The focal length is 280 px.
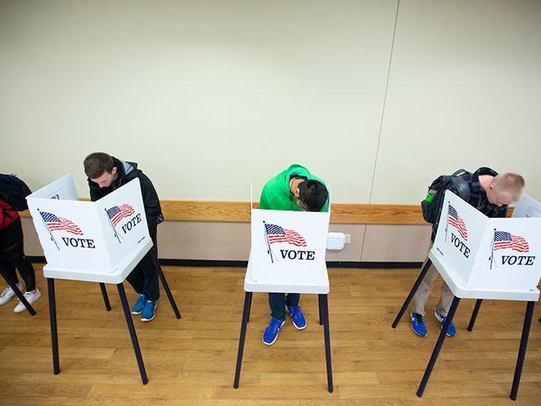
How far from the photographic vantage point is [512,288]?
4.43 ft

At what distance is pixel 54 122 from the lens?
237 cm

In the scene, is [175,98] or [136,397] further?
[175,98]

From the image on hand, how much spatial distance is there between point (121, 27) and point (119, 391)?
7.90 feet

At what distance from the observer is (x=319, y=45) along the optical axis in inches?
81.6

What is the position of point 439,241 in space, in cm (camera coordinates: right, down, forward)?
(103, 23, 165)

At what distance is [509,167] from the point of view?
232cm

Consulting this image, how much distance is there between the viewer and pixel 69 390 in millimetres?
1711

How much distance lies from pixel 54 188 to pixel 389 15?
2.44m

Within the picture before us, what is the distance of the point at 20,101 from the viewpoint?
7.61 ft

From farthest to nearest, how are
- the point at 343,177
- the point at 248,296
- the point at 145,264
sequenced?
the point at 343,177 → the point at 145,264 → the point at 248,296

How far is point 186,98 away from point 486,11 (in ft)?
7.62

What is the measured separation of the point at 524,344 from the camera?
56.6 inches

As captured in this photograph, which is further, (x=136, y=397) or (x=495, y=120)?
(x=495, y=120)

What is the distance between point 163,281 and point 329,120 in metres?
1.73

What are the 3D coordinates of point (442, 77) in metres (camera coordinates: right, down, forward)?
(1.35, -0.98, 2.11)

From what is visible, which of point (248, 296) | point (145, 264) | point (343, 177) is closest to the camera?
point (248, 296)

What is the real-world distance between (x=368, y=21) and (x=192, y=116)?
150 centimetres

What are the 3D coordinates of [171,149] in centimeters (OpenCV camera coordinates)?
(-82, -45, 239)

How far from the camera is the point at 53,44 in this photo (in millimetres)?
2167

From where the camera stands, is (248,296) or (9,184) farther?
(9,184)

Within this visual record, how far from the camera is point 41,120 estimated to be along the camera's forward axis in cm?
237

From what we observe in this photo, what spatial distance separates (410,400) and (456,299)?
0.68 meters
